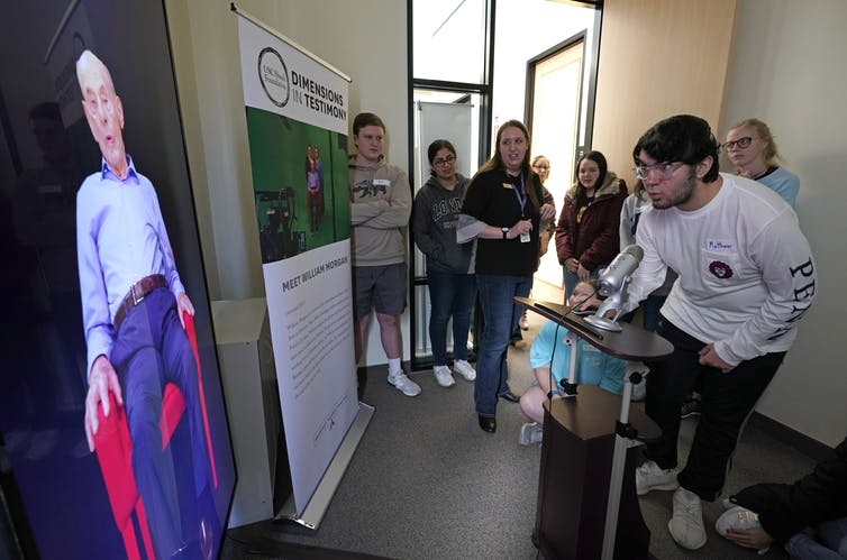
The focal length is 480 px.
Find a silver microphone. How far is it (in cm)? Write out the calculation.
Position in the image: (616, 287)
Edges: (601, 328), (631, 245)
Size in the image = √((631 − 601)² + (328 − 245)²) = 88 px
True size ≈ 25.5 cm
Distance = focal length × true size / size in the image = 480 × 25.5 / 88 = 139.1 cm
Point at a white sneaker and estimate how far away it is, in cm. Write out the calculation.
Position in the image: (688, 520)
Edges: (683, 488), (691, 549)
Size in the image = √((691 − 683)² + (549 − 488)²) = 62 px
True size ≈ 23.5 cm
Distance = focal length × true size / size in the image = 480 × 23.5 / 62 = 181.9 cm
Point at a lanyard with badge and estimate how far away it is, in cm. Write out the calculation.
Position in the image: (520, 202)
Edges: (520, 171), (526, 242)
Size in the image = √((526 − 520)² + (242 − 171)²) = 71 px
True size ≈ 35.8 cm
Distance = focal length × true size / size in the image = 480 × 35.8 / 71 = 242.0 cm
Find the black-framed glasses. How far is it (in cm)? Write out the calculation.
Position in the image: (656, 170)
Edges: (634, 172), (684, 164)
Size in the image = √((684 − 634)² + (172 − 164)²) = 51 px
True size ≈ 16.6 cm
Distance = focal length × true size / size in the image = 480 × 16.6 / 51 = 156.2 cm
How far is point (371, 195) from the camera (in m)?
2.652
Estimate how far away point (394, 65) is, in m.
2.779
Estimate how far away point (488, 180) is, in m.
2.336
